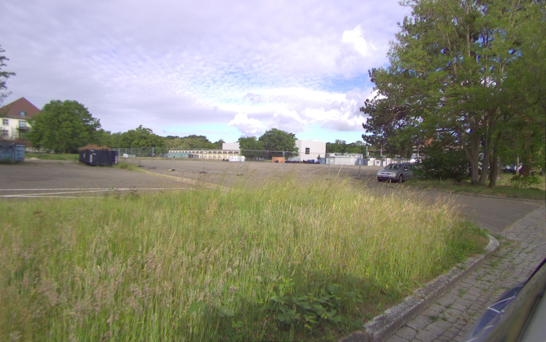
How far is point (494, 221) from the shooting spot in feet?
25.8

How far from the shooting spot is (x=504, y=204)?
11.0 metres

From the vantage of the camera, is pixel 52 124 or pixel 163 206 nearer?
pixel 163 206

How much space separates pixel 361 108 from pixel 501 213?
1894 centimetres

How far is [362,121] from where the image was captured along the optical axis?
28366 mm

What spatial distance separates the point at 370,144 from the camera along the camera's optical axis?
87.0 ft

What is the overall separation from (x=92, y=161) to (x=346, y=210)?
2778 centimetres

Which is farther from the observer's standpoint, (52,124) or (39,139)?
(39,139)

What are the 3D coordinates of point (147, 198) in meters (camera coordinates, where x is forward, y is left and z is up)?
(6.12, 2.65, -0.64)

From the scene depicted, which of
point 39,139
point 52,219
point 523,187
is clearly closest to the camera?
point 52,219

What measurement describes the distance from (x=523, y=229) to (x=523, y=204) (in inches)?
231

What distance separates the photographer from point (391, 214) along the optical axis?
262 inches

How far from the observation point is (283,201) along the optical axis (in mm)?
5608

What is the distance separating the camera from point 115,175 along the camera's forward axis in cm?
1704

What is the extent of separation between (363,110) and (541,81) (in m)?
14.8

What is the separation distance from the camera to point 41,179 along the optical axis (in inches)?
464

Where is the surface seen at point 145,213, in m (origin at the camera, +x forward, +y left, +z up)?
(5.31, 2.33, -0.82)

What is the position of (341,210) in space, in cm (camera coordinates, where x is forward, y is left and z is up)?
(623, -160, -91)

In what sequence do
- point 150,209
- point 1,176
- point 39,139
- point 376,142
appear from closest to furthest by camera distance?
1. point 150,209
2. point 1,176
3. point 376,142
4. point 39,139

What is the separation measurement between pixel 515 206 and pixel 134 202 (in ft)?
43.0

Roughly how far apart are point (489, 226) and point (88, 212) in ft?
29.4

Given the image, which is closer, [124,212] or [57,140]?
[124,212]

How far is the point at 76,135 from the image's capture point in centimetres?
6562
